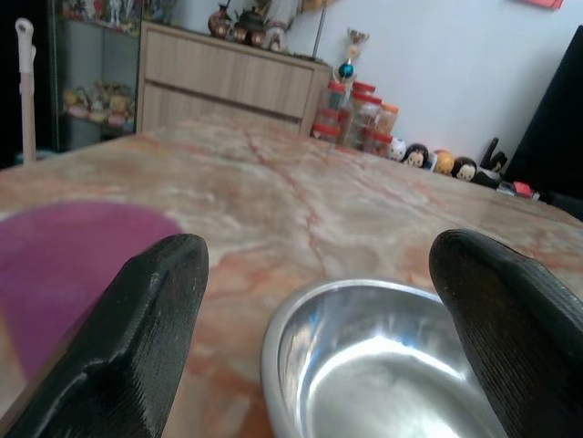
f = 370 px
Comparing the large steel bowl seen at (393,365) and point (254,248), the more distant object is point (254,248).
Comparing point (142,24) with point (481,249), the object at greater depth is point (142,24).
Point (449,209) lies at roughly 62 cm from the camera.
